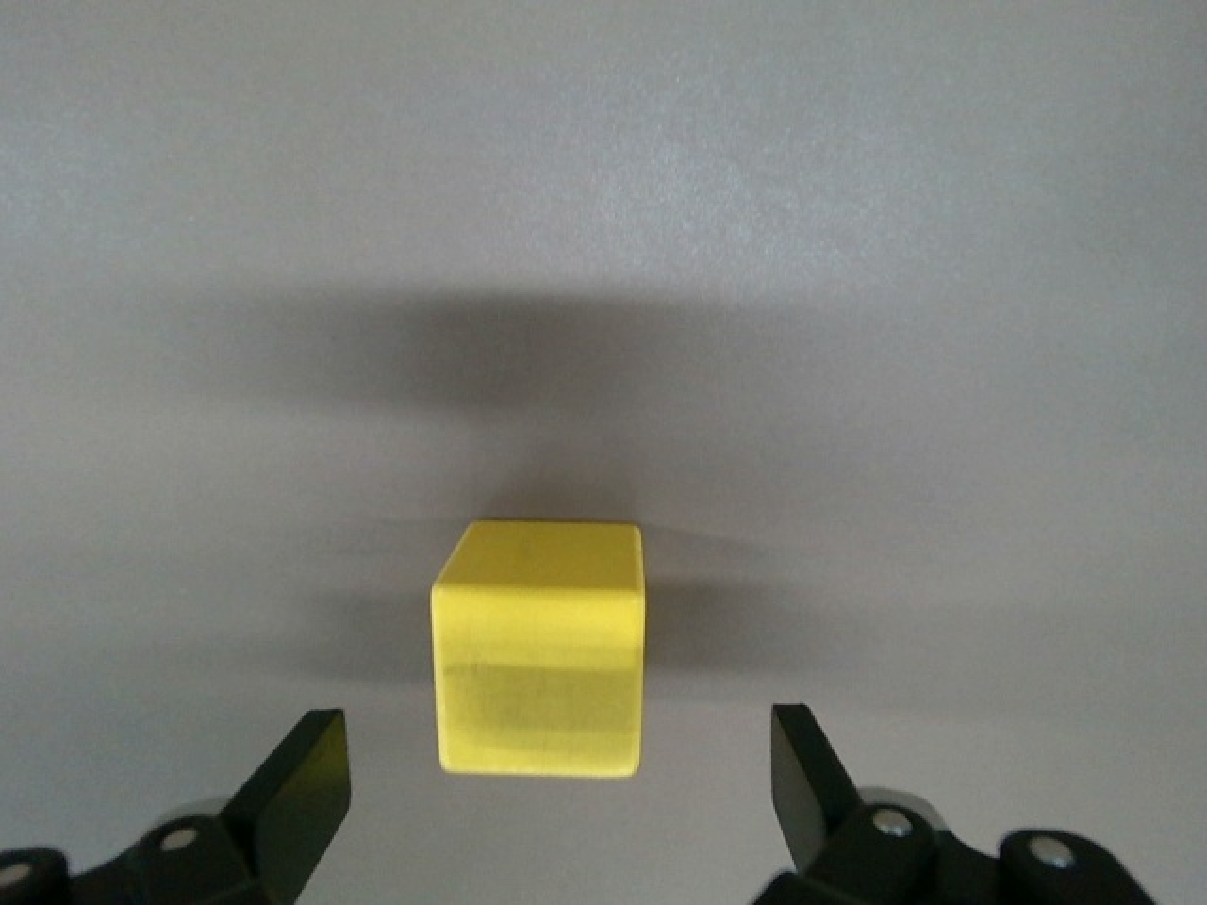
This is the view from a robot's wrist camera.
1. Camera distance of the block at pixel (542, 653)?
Somewhere near 6.8 inches.
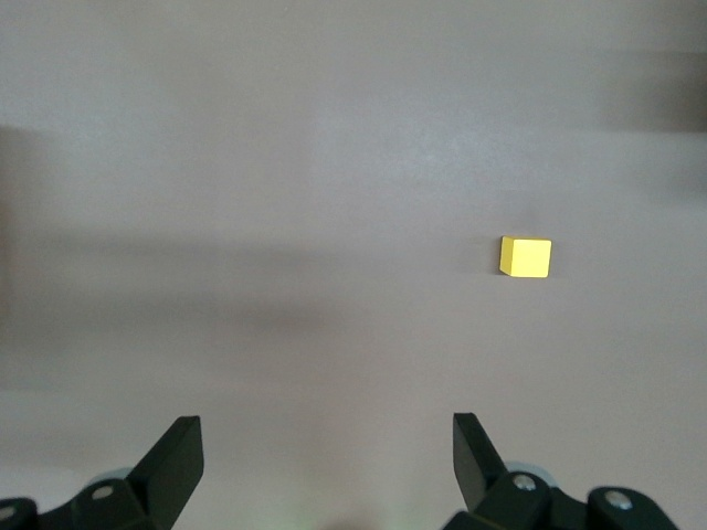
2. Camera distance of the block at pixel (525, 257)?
Somewhere near 22.1 inches.
